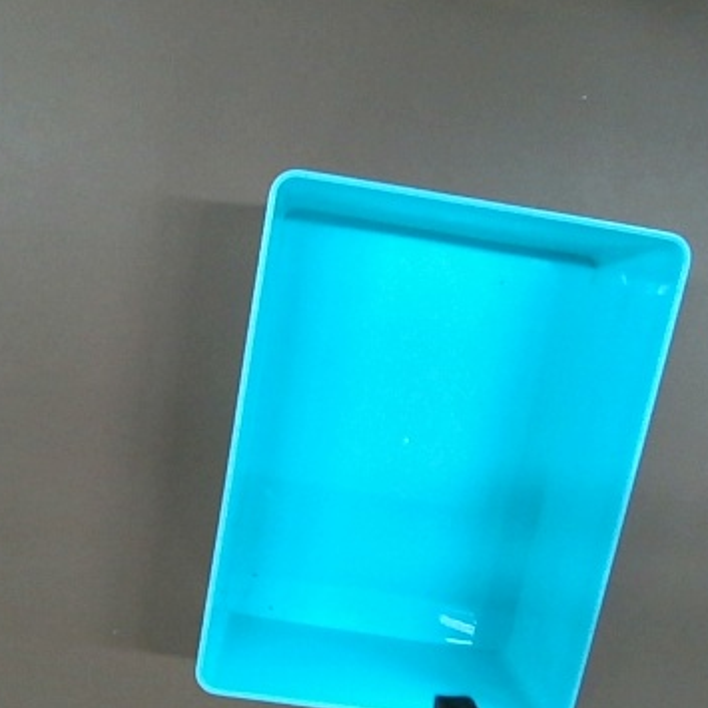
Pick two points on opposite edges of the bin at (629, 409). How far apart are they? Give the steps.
Actual size ≈ 26.1 cm
Edges: (233, 428), (629, 494)
Apparent size = √((629 - 233)² + (494 - 428)²) = 401 px
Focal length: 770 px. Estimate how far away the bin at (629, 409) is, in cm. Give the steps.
Distance = focal length · actual size / apparent size = 770 · 26.1 / 401 = 50.1 cm
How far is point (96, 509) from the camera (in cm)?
56.8
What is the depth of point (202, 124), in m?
0.518
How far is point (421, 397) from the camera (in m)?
0.552
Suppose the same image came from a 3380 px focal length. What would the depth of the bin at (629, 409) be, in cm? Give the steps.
Distance = focal length · actual size / apparent size = 3380 · 26.1 / 401 = 220.0 cm
